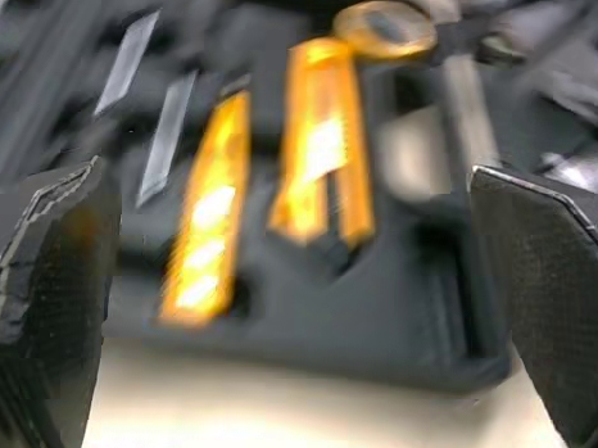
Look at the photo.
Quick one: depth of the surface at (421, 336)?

18.9 cm

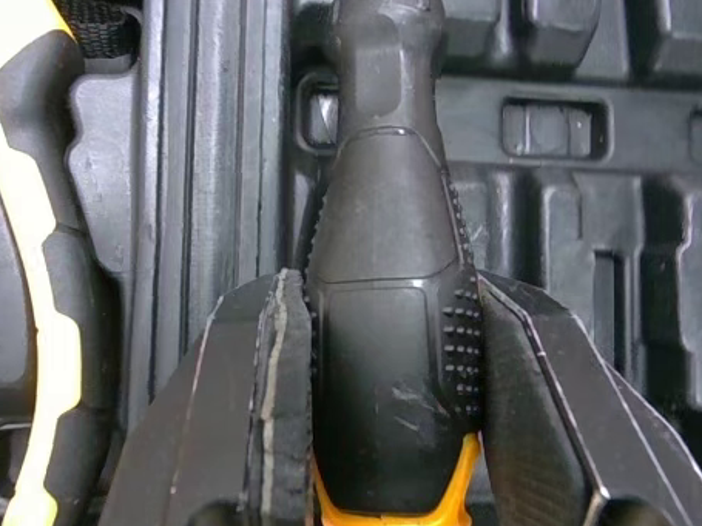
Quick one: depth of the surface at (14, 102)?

10.4 cm

